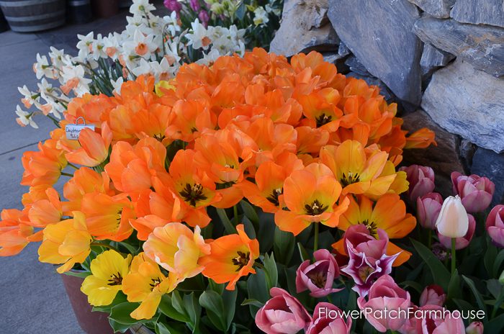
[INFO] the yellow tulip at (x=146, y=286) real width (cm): 7.4
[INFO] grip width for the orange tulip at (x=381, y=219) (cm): 10.9
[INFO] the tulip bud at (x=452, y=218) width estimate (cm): 4.1
